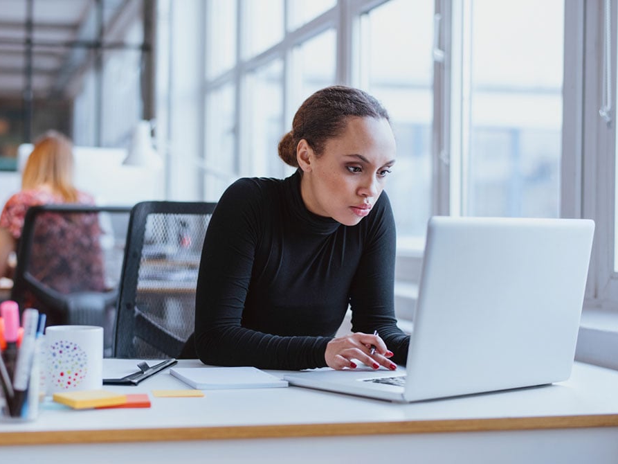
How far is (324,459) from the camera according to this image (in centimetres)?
109

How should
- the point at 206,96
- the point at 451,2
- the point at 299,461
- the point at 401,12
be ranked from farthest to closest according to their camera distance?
the point at 206,96 > the point at 401,12 > the point at 451,2 > the point at 299,461

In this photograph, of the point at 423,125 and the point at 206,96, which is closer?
the point at 423,125

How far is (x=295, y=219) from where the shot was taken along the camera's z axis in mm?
1729

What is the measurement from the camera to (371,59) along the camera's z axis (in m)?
3.37

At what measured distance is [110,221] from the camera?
3755 millimetres

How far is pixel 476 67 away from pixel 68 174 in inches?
68.3

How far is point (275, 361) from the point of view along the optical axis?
1471 millimetres

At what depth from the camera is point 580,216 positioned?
6.47ft

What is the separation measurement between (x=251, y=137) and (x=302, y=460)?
164 inches

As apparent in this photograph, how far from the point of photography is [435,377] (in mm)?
1185

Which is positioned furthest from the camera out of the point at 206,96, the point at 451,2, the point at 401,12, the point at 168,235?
the point at 206,96

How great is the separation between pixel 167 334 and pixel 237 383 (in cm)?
84

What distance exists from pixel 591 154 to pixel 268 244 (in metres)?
0.82

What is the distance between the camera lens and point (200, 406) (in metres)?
1.15

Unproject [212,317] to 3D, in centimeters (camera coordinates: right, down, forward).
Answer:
(-19, 17, 159)

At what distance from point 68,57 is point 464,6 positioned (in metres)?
5.38

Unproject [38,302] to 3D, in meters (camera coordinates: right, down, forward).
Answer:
(-0.91, 0.24, 2.75)

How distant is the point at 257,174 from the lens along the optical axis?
5.00m

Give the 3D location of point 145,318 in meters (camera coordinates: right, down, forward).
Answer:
(-0.41, 0.22, 2.05)

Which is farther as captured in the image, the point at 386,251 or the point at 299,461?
the point at 386,251

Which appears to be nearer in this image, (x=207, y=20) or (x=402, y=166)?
(x=402, y=166)

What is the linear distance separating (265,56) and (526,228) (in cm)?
358
